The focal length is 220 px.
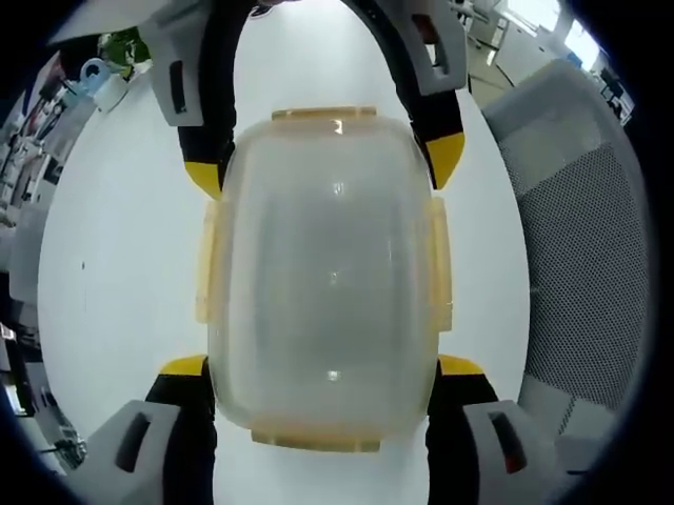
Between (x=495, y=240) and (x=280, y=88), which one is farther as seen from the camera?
(x=280, y=88)

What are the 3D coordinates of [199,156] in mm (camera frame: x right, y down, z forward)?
(-65, -49, 89)

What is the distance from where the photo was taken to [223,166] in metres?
0.10

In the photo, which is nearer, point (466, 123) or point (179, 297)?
point (179, 297)

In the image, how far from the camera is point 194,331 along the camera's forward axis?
161 millimetres

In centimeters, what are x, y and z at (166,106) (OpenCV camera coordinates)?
(-7.2, -6.4, 6.0)

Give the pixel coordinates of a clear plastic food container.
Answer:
[326, 263]

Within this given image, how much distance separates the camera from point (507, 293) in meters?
0.15

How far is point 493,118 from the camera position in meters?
0.19

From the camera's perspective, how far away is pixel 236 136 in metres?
0.20

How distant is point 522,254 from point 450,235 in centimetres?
8.8

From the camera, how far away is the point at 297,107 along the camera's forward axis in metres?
0.20

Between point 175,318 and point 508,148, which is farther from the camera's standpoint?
point 508,148

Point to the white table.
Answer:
(116, 242)

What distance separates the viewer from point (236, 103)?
0.697 feet

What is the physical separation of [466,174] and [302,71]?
0.24 m

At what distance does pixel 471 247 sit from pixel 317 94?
22.3cm

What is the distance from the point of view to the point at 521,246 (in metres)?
0.16

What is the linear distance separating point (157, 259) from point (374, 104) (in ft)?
0.91
